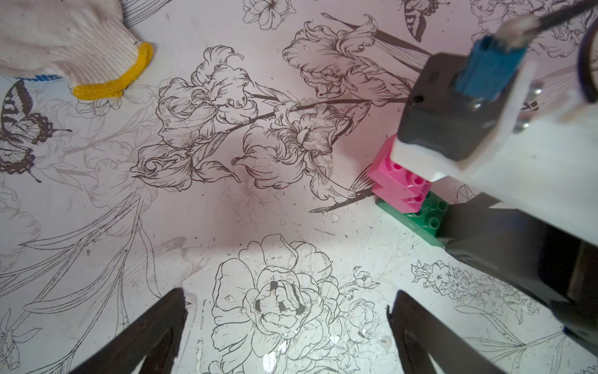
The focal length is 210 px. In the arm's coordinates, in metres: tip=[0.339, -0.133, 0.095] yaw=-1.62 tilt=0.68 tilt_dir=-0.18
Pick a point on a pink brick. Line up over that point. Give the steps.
Pink brick: pixel (391, 175)
Spot straight below the gripper: (279, 268)
Gap right in the image ≈ 0.070 m
Gap up in the image ≈ 0.062 m
Image right, in the arm's axes = (cos(yaw), sin(yaw)) = (cos(-1.62), sin(-1.62)) = (-0.049, -0.999)
Image up, in the arm's axes = (-sin(yaw), cos(yaw)) = (0.999, -0.049)
Move = gap right · image right + gap up · image up = 0.070 · (-0.049, -0.999) + 0.062 · (0.999, -0.049) = (0.059, -0.073) m
Goal = tip + move = (0.339, -0.133) + (0.059, -0.073) = (0.398, -0.206) m
Length of the move = √(0.059² + (-0.073)²) = 0.094 m
Already lined up (within 0.02 m)? 0.094 ≥ 0.02, so no
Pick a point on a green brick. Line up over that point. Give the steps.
Green brick: pixel (424, 221)
Spot straight below the gripper: (279, 268)
Gap right in the image ≈ 0.120 m
Gap up in the image ≈ 0.036 m
Image right, in the arm's axes = (cos(yaw), sin(yaw)) = (cos(-1.62), sin(-1.62)) = (-0.049, -0.999)
Image up, in the arm's axes = (-sin(yaw), cos(yaw)) = (0.999, -0.049)
Move = gap right · image right + gap up · image up = 0.120 · (-0.049, -0.999) + 0.036 · (0.999, -0.049) = (0.030, -0.122) m
Goal = tip + move = (0.339, -0.133) + (0.030, -0.122) = (0.369, -0.255) m
Length of the move = √(0.030² + (-0.122)²) = 0.126 m
Already lined up (within 0.02 m)? 0.126 ≥ 0.02, so no
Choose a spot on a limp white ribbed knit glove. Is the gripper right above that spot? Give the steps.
Limp white ribbed knit glove: pixel (69, 39)
Spot straight below the gripper: (279, 268)
Gap right in the image ≈ -0.184 m
Gap up in the image ≈ 0.184 m
Image right, in the arm's axes = (cos(yaw), sin(yaw)) = (cos(-1.62), sin(-1.62)) = (-0.049, -0.999)
Image up, in the arm's axes = (-sin(yaw), cos(yaw)) = (0.999, -0.049)
Move = gap right · image right + gap up · image up = -0.184 · (-0.049, -0.999) + 0.184 · (0.999, -0.049) = (0.193, 0.175) m
Goal = tip + move = (0.339, -0.133) + (0.193, 0.175) = (0.532, 0.042) m
Length of the move = √(0.193² + 0.175²) = 0.261 m
Lined up (within 0.02 m)? 0.261 ≥ 0.02, so no
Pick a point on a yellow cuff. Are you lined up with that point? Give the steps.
Yellow cuff: pixel (94, 91)
Spot straight below the gripper: (279, 268)
Gap right in the image ≈ -0.149 m
Gap up in the image ≈ 0.133 m
Image right, in the arm's axes = (cos(yaw), sin(yaw)) = (cos(-1.62), sin(-1.62)) = (-0.049, -0.999)
Image up, in the arm's axes = (-sin(yaw), cos(yaw)) = (0.999, -0.049)
Move = gap right · image right + gap up · image up = -0.149 · (-0.049, -0.999) + 0.133 · (0.999, -0.049) = (0.140, 0.142) m
Goal = tip + move = (0.339, -0.133) + (0.140, 0.142) = (0.479, 0.009) m
Length of the move = √(0.140² + 0.142²) = 0.199 m
Lined up (within 0.02 m)? 0.199 ≥ 0.02, so no
